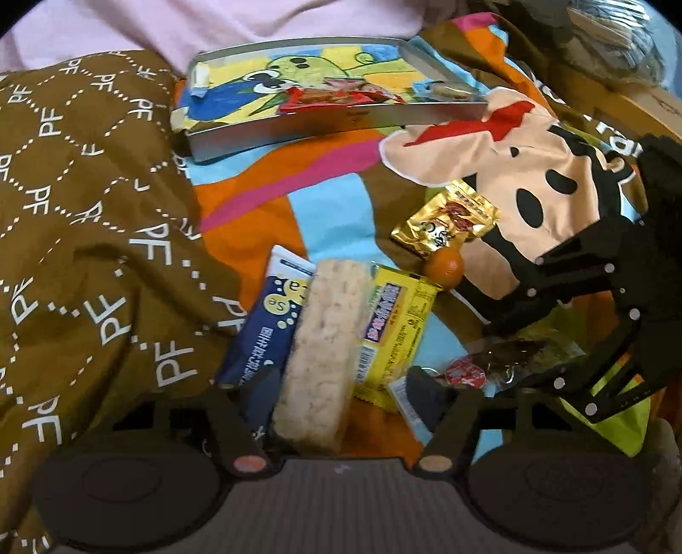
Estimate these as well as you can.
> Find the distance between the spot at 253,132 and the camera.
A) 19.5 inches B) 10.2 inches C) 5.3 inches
B
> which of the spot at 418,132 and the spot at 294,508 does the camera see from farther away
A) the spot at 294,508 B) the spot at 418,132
B
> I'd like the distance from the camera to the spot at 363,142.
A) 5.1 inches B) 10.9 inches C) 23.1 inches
B
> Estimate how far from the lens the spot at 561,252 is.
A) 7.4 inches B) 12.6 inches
A
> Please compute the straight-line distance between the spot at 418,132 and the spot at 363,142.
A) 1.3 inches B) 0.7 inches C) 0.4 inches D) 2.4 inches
D
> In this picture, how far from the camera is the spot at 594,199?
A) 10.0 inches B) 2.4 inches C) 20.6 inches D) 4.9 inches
A
